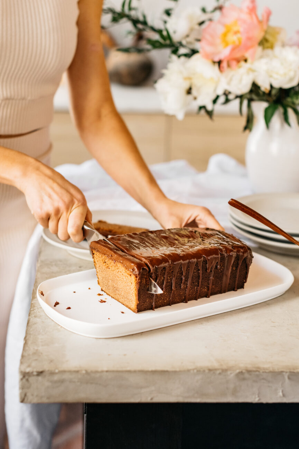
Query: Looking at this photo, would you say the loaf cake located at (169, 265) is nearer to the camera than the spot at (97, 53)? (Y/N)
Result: Y
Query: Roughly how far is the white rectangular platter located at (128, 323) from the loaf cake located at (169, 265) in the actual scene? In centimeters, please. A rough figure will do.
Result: approx. 10 cm
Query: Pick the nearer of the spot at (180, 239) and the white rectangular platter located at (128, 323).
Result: the white rectangular platter located at (128, 323)
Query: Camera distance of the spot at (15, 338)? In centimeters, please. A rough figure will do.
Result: approx. 111 cm
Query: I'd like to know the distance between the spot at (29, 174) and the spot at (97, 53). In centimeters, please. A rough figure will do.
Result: approx. 40 cm
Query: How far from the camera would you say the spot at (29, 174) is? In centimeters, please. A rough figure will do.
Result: approx. 101 cm
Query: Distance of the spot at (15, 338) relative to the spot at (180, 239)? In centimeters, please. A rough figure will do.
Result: approx. 33 cm
